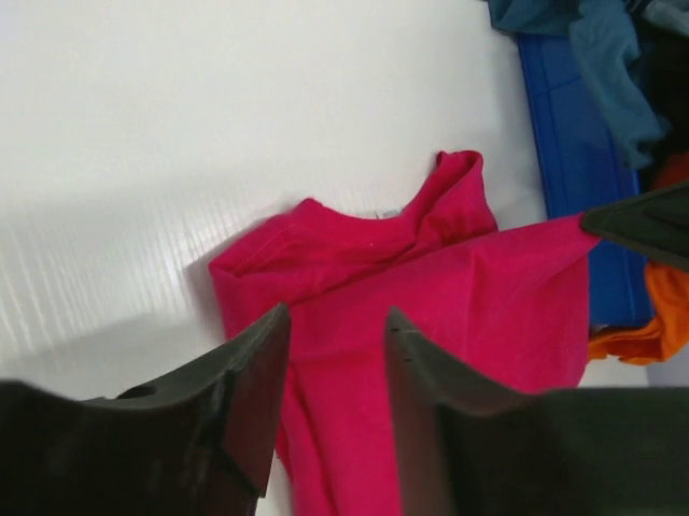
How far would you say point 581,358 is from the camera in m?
0.34

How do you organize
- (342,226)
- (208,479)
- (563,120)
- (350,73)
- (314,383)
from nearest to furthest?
(208,479) < (314,383) < (342,226) < (350,73) < (563,120)

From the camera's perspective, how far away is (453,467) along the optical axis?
0.06 meters

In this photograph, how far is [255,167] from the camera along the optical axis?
0.23 metres

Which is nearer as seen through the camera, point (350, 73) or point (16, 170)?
point (16, 170)

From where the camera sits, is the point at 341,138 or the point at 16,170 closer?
the point at 16,170

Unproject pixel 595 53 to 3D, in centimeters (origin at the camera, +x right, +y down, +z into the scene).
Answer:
(21.2, -17.9, 35.5)

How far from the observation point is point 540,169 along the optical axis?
44.4 cm

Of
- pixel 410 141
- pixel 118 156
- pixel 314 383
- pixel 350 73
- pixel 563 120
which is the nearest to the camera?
pixel 118 156

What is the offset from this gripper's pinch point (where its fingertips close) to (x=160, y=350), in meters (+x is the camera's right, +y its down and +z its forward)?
(-0.080, 0.022, 0.045)

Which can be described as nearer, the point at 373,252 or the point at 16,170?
the point at 16,170

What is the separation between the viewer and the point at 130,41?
0.20 m

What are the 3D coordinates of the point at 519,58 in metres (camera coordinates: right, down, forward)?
(0.179, -0.213, 0.435)

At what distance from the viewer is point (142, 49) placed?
0.20 m

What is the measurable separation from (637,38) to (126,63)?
0.41m

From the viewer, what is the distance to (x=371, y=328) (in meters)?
0.23

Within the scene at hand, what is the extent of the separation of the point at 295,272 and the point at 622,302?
1.132 feet

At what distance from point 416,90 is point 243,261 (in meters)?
0.20

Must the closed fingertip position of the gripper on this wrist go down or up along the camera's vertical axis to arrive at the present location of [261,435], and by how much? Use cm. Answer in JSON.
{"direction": "down", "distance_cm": 3.2}

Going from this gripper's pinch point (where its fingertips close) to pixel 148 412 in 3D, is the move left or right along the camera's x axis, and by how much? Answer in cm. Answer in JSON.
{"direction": "left", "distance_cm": 2.1}

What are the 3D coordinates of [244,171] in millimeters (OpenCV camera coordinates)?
(-55, -50, 228)

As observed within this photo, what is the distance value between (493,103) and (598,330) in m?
0.26

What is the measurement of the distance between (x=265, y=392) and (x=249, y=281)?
3.28 inches

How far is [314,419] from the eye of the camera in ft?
0.71

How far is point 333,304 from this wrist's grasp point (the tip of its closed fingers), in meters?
0.07

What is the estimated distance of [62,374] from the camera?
0.556 feet

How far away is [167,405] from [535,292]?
1.019 ft
